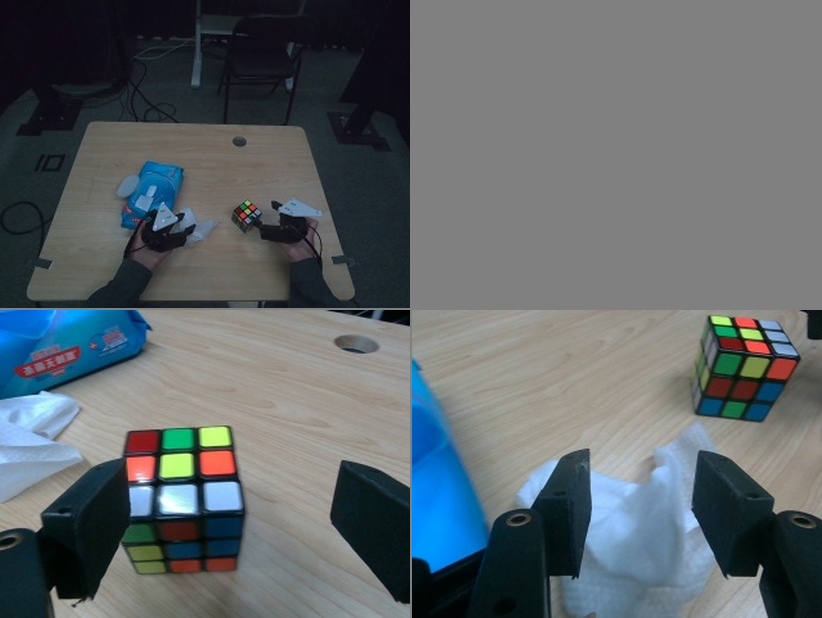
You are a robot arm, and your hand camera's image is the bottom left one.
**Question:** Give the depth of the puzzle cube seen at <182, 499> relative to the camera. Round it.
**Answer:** Approx. 12 cm.

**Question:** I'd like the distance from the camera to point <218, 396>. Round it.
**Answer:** Approx. 26 cm.

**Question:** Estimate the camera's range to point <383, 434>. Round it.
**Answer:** Approx. 22 cm.

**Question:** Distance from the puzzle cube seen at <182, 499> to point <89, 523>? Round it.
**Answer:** Approx. 5 cm.

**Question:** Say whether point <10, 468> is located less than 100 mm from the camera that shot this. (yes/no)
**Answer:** No.

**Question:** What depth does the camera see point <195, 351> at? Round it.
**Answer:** Approx. 33 cm.

